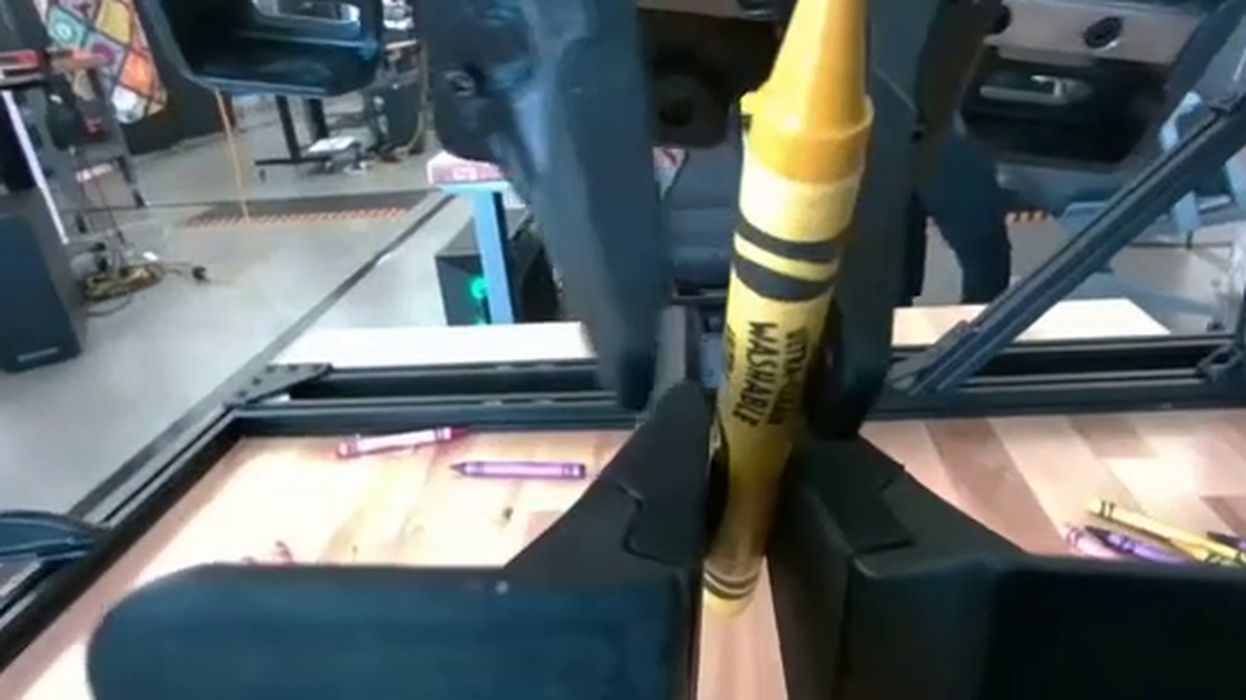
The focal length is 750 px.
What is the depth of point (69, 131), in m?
3.982
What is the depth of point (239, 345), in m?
2.931
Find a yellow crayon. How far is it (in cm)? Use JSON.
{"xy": [783, 310], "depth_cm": 7.1}
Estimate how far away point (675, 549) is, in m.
0.060
